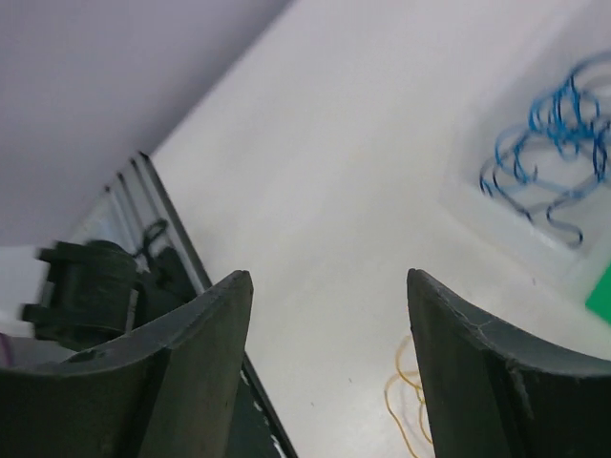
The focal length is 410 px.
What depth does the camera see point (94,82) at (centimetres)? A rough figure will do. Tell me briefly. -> Relative to the camera, point (94,82) sits at a depth of 56 centimetres.
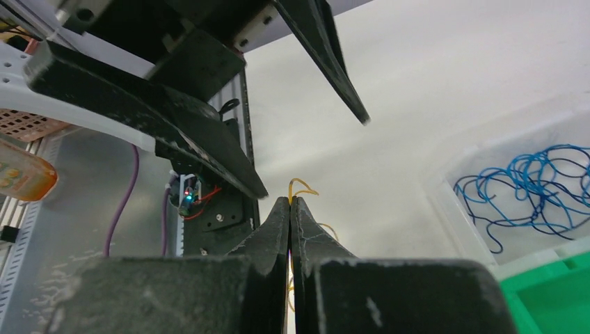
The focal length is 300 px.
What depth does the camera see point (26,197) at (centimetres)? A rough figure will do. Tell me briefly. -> Relative to the camera, point (26,197) sits at a depth of 59 centimetres.
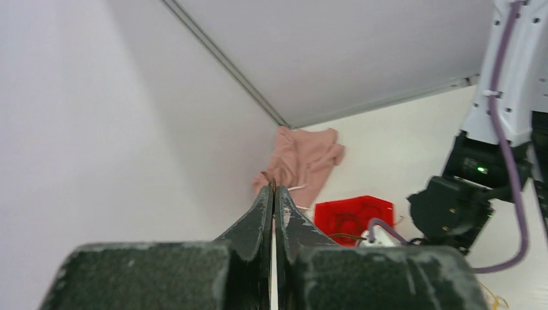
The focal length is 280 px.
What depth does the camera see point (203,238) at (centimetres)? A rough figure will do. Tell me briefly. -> Relative to the camera, point (203,238) sits at a depth of 79 centimetres.
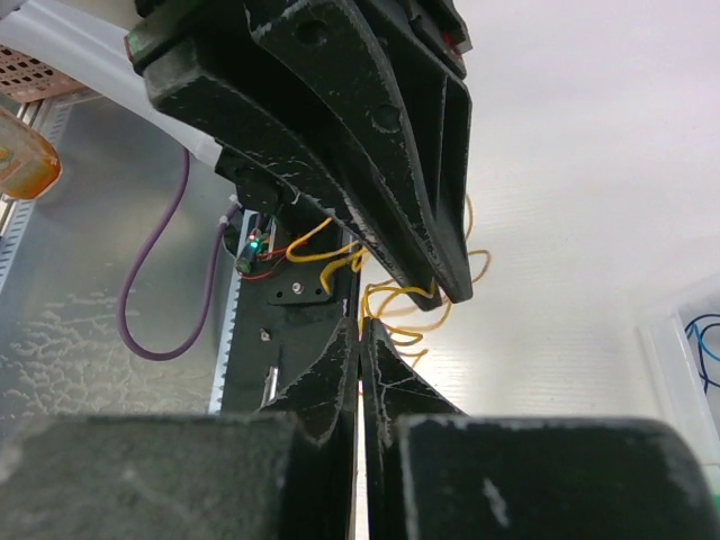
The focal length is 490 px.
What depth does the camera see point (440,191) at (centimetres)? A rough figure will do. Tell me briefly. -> Relative to the camera, point (440,191) sits at a depth of 18 centimetres.
